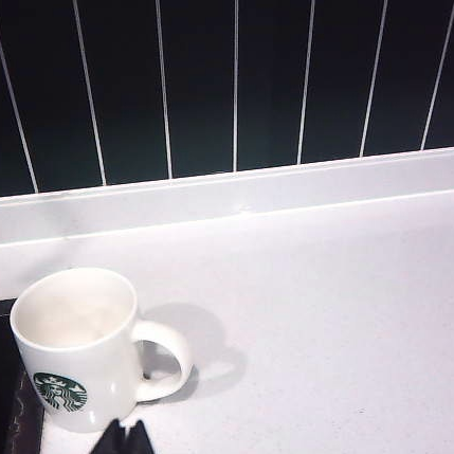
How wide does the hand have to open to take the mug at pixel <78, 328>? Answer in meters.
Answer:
0.083 m
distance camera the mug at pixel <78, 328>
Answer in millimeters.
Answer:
375 mm
